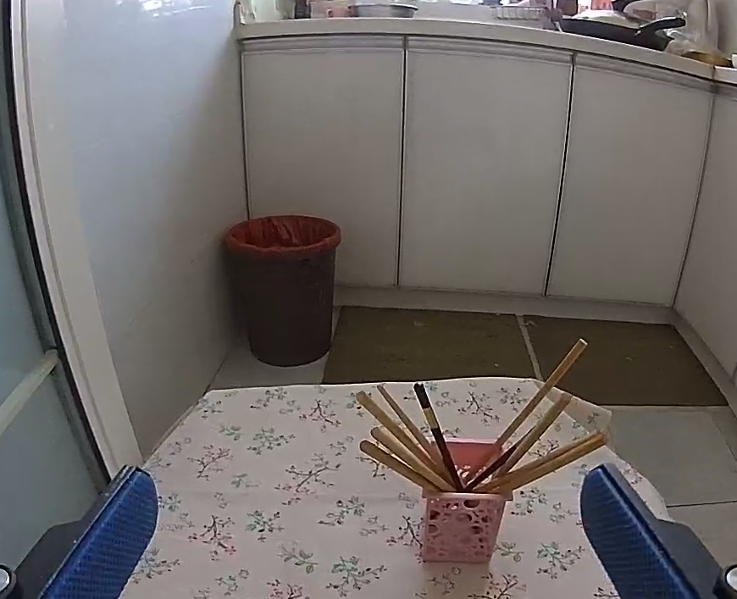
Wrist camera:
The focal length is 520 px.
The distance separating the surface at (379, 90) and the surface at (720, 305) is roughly 38 in.
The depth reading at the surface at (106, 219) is 27 in.
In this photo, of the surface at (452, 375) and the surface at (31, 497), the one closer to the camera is the surface at (31, 497).
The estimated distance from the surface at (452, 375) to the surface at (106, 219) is 32 in.
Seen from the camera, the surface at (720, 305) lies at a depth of 42 in.
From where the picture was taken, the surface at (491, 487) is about 16 in away.
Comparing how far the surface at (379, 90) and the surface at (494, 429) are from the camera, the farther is the surface at (379, 90).
